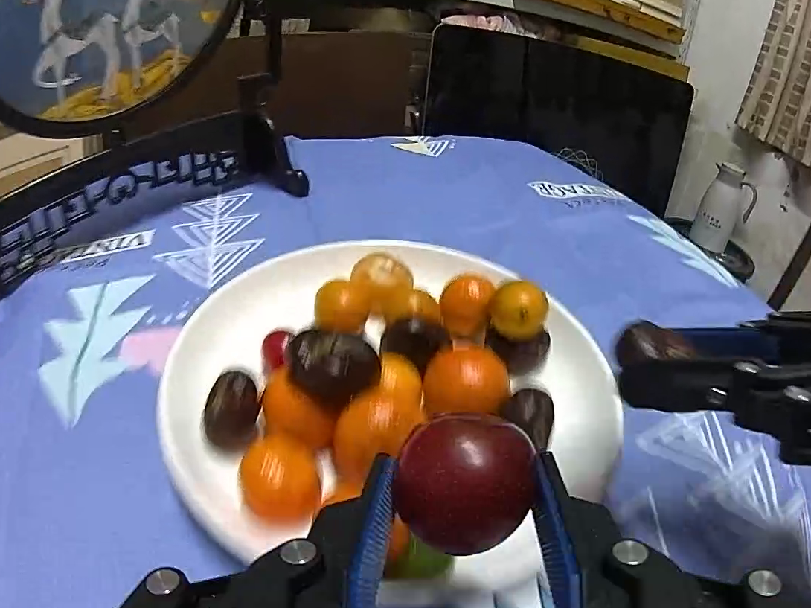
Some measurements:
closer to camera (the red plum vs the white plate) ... The red plum
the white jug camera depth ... 49 in
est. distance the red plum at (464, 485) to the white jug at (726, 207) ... 60 in
